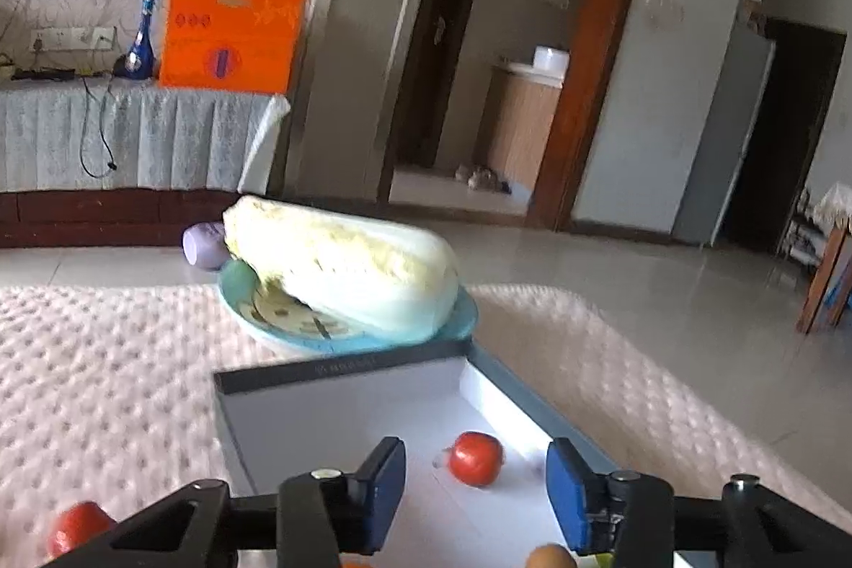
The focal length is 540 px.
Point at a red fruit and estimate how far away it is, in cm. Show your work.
Position in the image: (476, 456)
Edges: (451, 448), (500, 469)
Size in the image = √((500 − 451)² + (469 − 448)²) = 53 px
Actual size ≈ 2.9 cm
Distance from the camera = focal length × actual size ÷ size in the image = 540 × 2.9 ÷ 53 = 29.5 cm
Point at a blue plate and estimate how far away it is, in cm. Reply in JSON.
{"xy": [247, 297], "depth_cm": 39.9}
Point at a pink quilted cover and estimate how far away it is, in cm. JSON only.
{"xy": [43, 401], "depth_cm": 25.1}
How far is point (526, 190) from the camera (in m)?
3.137
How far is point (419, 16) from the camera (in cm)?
187.0
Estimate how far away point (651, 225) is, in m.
3.060
